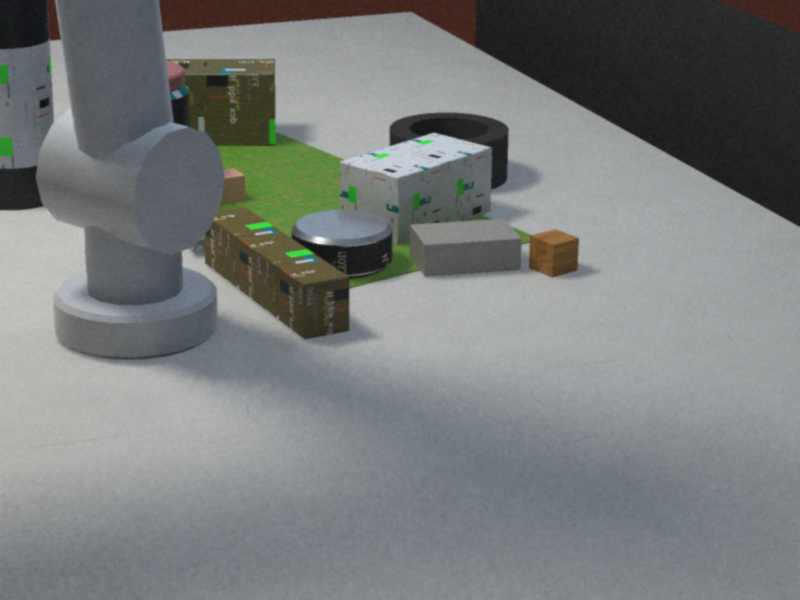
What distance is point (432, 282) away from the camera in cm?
164.9

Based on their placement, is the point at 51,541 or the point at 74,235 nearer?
the point at 51,541

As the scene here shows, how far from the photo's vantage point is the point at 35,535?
1225 mm

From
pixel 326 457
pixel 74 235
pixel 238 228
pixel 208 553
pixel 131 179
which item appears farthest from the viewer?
pixel 74 235

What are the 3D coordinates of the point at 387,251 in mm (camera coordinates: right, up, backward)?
(-10, 41, -1663)

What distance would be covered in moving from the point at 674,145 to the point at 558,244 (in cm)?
57.2

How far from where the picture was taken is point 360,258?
1.643 m

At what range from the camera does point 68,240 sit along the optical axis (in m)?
1.738

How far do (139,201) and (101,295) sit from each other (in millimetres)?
100

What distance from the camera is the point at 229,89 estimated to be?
1986 millimetres

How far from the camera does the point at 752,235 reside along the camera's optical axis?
1768mm

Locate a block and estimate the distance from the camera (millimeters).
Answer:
(465, 247), 1656 millimeters

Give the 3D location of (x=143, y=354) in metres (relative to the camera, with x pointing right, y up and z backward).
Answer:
(-0.191, -0.041, -1.483)

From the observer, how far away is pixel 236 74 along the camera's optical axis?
6.501 ft

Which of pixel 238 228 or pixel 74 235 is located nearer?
pixel 238 228

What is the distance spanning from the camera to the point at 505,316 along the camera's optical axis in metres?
1.578

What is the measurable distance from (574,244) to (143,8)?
44.3cm

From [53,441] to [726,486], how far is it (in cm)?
45.2
